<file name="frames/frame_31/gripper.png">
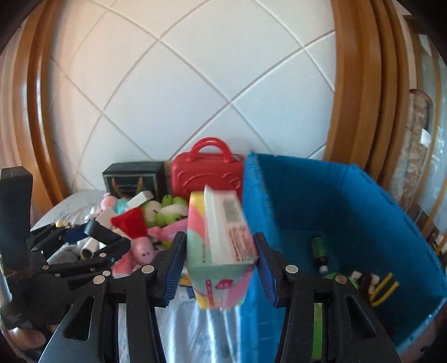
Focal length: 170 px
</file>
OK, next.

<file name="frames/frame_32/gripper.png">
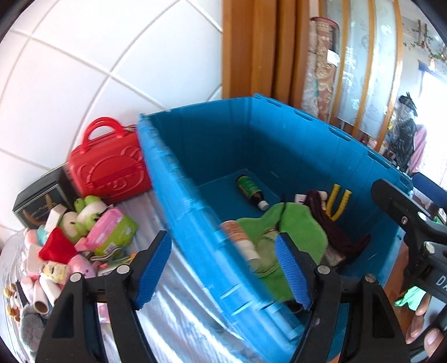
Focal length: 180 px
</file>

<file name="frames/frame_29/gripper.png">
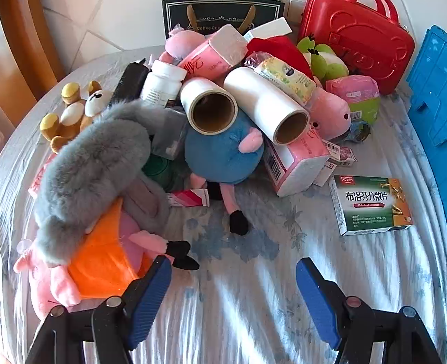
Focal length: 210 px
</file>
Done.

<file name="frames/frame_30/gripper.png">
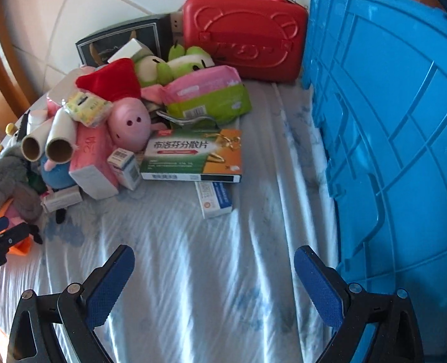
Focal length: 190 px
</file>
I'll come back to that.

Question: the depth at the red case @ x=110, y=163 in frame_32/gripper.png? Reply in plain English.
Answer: Looking through the camera, the red case @ x=110, y=163 in frame_32/gripper.png is about 18.2 in away.

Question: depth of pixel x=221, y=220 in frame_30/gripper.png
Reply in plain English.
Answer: The photo places pixel x=221, y=220 in frame_30/gripper.png at a depth of 10.6 in.

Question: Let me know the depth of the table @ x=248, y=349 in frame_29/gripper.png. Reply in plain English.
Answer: In camera coordinates, the table @ x=248, y=349 in frame_29/gripper.png has a depth of 6.8 in.

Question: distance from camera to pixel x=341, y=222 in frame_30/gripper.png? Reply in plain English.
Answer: The camera is separated from pixel x=341, y=222 in frame_30/gripper.png by 9.8 in.

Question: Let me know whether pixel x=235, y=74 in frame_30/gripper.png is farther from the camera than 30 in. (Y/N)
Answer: N

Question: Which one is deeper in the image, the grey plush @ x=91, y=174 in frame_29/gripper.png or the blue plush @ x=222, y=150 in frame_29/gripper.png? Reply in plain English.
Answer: In terms of distance to the camera, between the blue plush @ x=222, y=150 in frame_29/gripper.png and the grey plush @ x=91, y=174 in frame_29/gripper.png the larger belongs to the blue plush.

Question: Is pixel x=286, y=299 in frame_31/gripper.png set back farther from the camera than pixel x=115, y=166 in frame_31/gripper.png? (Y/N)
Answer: N

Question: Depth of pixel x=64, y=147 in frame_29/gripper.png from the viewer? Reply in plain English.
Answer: The depth at pixel x=64, y=147 in frame_29/gripper.png is 5.7 in.

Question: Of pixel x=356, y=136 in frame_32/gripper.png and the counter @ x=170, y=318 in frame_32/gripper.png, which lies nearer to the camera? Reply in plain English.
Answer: From the camera's viewpoint, the closer of pixel x=356, y=136 in frame_32/gripper.png and the counter @ x=170, y=318 in frame_32/gripper.png is the counter @ x=170, y=318 in frame_32/gripper.png.

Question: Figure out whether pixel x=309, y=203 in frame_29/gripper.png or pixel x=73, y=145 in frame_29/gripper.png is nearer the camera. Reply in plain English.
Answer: Between pixel x=73, y=145 in frame_29/gripper.png and pixel x=309, y=203 in frame_29/gripper.png, the lens is nearest to pixel x=73, y=145 in frame_29/gripper.png.

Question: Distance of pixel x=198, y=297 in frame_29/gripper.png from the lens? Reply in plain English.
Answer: The distance between the camera and pixel x=198, y=297 in frame_29/gripper.png comes out to 8.1 in.

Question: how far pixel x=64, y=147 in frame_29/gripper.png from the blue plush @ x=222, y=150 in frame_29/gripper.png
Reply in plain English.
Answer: The straight-line distance between pixel x=64, y=147 in frame_29/gripper.png and the blue plush @ x=222, y=150 in frame_29/gripper.png is 6.0 in.

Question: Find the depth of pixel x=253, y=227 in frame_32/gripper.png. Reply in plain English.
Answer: The distance between the lens and pixel x=253, y=227 in frame_32/gripper.png is 13.0 in.

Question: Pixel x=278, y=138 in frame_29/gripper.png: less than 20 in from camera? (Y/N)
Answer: Y

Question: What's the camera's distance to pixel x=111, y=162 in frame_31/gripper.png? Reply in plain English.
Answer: Relative to the camera, pixel x=111, y=162 in frame_31/gripper.png sits at a depth of 22.3 in.

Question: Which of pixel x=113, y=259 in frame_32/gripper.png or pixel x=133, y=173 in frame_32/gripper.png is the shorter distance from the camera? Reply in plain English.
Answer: In the depth comparison of pixel x=113, y=259 in frame_32/gripper.png and pixel x=133, y=173 in frame_32/gripper.png, the closer one is pixel x=113, y=259 in frame_32/gripper.png.

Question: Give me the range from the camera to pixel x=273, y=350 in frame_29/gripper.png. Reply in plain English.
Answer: Pixel x=273, y=350 in frame_29/gripper.png is at a depth of 6.7 in.

